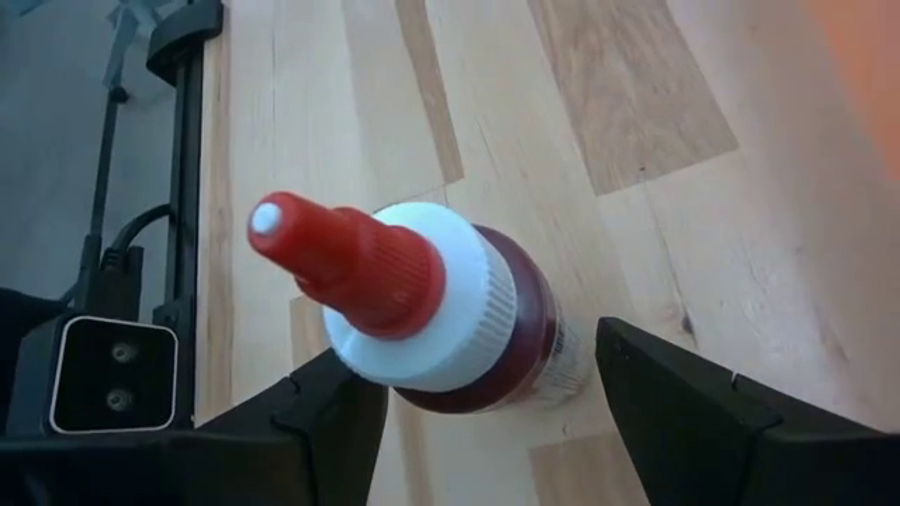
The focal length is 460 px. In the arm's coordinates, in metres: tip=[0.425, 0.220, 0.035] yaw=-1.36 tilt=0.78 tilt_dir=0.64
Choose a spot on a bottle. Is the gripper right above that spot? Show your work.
Bottle: pixel (447, 329)
Where the gripper would land: (496, 334)
Offset right in the picture ≈ 0.008 m (measured in the arm's xy plane; from this camera angle, the point appears left of the landing spot)
Offset up in the picture ≈ -0.007 m
Picture right, in the arm's axes = (cos(yaw), sin(yaw)) = (cos(-1.36), sin(-1.36)) = (0.209, -0.978)
Picture up, in the arm's axes = (-sin(yaw), cos(yaw)) = (0.978, 0.209)
Move = offset right × picture right + offset up × picture up = 0.008 × (0.209, -0.978) + (-0.007) × (0.978, 0.209) = (-0.005, -0.009) m
Goal = tip + move = (0.425, 0.220) + (-0.005, -0.009) = (0.420, 0.211) m
Distance to move = √((-0.005)² + (-0.009)²) = 0.010 m
Lined up (within 0.02 m)? 0.010 < 0.02, so yes
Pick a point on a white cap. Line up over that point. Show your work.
White cap: pixel (436, 360)
Where the gripper would land: (496, 334)
Offset right in the picture ≈ 0.006 m (measured in the arm's xy plane; from this camera angle, the point appears left of the landing spot)
Offset up in the picture ≈ -0.010 m
Picture right, in the arm's axes = (cos(yaw), sin(yaw)) = (cos(-1.36), sin(-1.36)) = (0.209, -0.978)
Picture up, in the arm's axes = (-sin(yaw), cos(yaw)) = (0.978, 0.209)
Move = offset right × picture right + offset up × picture up = 0.006 × (0.209, -0.978) + (-0.010) × (0.978, 0.209) = (-0.009, -0.008) m
Goal = tip + move = (0.425, 0.220) + (-0.009, -0.008) = (0.416, 0.212) m
Distance to move = √((-0.009)² + (-0.008)²) = 0.012 m
Lined up before moving (within 0.02 m)? 0.012 < 0.02, so yes
